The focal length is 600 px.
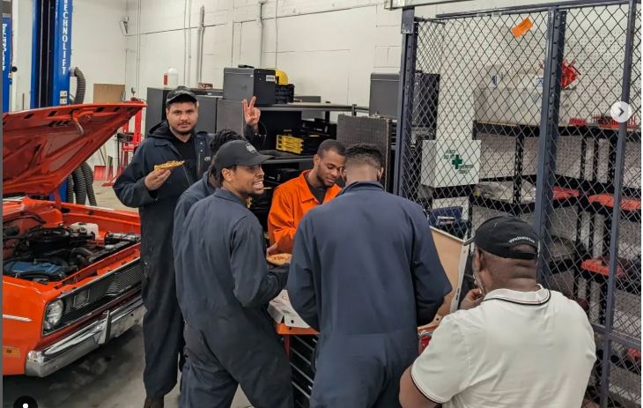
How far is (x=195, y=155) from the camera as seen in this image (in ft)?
13.2

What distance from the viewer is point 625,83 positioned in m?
2.79

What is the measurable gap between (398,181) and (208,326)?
5.50ft

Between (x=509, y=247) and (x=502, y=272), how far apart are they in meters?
0.08

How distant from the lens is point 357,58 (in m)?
7.57

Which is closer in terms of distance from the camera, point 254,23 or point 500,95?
point 500,95

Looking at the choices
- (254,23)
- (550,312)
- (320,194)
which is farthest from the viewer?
(254,23)

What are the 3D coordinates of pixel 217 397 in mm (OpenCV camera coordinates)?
(-515, 955, 2938)

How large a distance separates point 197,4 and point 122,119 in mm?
7488

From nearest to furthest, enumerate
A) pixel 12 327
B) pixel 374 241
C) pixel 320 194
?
pixel 374 241 → pixel 12 327 → pixel 320 194

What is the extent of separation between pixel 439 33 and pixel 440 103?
554 millimetres

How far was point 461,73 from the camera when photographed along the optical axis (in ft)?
15.1

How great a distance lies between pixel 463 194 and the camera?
4.36 m

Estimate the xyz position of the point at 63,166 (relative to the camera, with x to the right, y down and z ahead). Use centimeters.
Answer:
(-200, -29, 462)

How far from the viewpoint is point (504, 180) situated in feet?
15.5

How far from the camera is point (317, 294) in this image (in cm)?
258

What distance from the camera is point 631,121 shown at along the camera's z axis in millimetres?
3498

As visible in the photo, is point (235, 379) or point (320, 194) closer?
point (235, 379)

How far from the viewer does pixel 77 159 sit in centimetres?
460

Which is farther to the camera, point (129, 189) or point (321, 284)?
point (129, 189)

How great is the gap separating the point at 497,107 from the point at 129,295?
9.87 ft

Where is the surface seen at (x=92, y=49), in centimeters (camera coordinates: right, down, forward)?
(-542, -364, 1409)

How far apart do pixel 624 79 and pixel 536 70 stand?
1681 millimetres
